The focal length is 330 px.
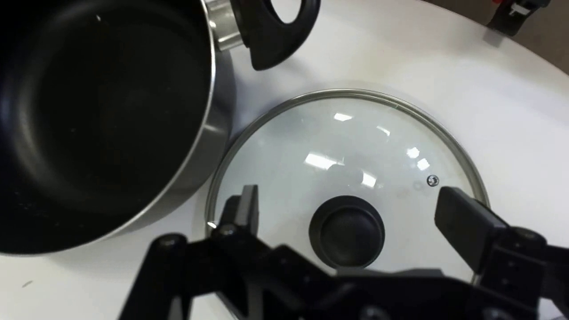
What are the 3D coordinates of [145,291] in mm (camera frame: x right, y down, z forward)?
(-37, 34, 87)

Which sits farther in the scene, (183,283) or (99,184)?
(99,184)

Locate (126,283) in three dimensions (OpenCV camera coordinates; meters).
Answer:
(-0.156, 0.120, 0.321)

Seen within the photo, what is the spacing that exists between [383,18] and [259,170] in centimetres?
19.0

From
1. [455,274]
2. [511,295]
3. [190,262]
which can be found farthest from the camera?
[455,274]

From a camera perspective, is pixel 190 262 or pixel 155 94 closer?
pixel 190 262

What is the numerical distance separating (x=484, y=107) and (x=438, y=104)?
4.1cm

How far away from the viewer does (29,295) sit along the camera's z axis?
1.071 feet

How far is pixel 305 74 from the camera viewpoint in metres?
0.318

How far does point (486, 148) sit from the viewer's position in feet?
0.975

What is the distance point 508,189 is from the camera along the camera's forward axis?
0.293 m

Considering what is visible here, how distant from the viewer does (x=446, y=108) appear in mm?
303

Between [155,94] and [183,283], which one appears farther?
[155,94]

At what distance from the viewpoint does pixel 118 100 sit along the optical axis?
326 mm

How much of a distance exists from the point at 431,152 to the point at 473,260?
18.4 centimetres

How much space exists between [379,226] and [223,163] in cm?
15.5

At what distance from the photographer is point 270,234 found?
1.015 feet

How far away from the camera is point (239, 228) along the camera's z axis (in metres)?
0.117

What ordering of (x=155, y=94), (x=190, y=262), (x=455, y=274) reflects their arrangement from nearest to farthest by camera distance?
(x=190, y=262)
(x=455, y=274)
(x=155, y=94)

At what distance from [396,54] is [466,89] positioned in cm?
7.2

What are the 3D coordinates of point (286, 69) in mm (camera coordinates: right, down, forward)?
(1, -90, 321)

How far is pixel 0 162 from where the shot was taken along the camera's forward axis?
0.297m

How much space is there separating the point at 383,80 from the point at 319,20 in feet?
0.285
